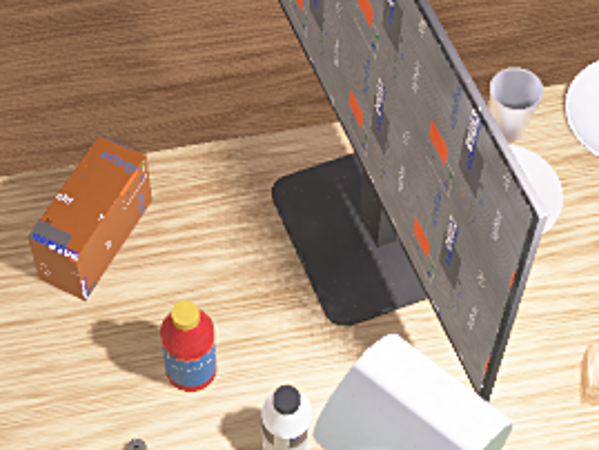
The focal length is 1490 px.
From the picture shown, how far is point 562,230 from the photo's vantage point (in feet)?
5.982

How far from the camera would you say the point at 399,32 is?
1.424 meters

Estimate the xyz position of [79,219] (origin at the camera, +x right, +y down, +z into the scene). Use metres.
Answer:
(-0.253, -0.007, 1.702)

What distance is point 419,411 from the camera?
1.024m

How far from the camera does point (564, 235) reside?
1820 millimetres

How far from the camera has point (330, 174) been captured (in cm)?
184.7

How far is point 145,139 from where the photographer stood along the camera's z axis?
297.5 centimetres

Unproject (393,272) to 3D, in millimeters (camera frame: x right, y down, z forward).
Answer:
(111, 57, 1777)

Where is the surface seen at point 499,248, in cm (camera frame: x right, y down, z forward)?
(18.0, 2.1, 134.7)

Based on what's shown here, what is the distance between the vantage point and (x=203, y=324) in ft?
5.313

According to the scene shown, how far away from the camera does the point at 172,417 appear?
168.6 centimetres

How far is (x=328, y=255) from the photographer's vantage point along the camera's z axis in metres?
1.788

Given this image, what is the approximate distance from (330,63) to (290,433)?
0.419 m
